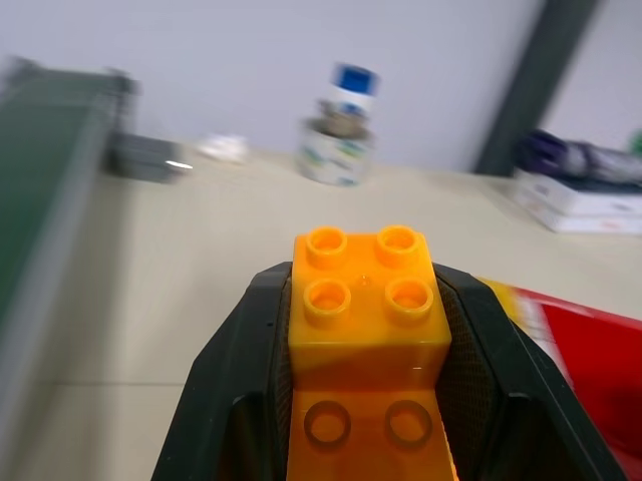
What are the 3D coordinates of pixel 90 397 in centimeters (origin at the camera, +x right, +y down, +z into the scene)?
(-12.4, 8.4, 21.3)

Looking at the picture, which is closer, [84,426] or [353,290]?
[353,290]

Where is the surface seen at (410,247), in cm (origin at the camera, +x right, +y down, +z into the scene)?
(1.9, 0.1, 8.5)

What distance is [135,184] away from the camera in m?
0.416

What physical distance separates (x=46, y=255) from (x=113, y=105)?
298 millimetres

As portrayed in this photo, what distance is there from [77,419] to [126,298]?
9.5cm

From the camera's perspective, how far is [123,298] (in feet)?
0.919

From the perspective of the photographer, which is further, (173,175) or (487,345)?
(173,175)

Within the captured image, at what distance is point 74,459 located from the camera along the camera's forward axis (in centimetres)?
18.5

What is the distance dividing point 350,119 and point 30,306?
38.1 centimetres

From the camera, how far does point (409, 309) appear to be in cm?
7.2

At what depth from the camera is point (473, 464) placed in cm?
6.4

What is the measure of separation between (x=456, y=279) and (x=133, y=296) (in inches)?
10.26

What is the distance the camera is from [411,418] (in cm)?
7.8

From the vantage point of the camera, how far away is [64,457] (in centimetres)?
18.5

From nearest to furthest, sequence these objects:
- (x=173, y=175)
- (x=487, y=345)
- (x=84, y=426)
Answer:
(x=487, y=345) < (x=84, y=426) < (x=173, y=175)

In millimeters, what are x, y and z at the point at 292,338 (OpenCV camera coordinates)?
(-5, 18, 73)

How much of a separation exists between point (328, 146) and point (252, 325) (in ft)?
1.399

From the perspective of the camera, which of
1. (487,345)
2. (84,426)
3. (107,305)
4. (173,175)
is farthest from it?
(173,175)

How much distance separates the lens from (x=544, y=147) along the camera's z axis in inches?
18.73

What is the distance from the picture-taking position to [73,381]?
21.8cm

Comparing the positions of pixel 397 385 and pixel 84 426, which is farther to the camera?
pixel 84 426

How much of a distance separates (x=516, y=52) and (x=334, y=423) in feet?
3.209
